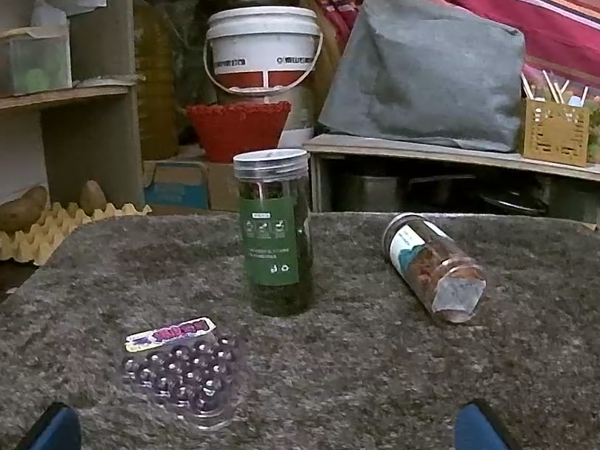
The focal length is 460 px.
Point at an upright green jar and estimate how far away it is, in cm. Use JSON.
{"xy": [272, 245], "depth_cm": 35.4}
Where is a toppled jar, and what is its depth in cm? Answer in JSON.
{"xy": [435, 267], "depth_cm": 35.2}
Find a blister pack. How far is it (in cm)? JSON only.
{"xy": [184, 374], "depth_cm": 28.8}
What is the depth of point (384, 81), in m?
0.976
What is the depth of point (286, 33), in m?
1.018
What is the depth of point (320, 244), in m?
0.510
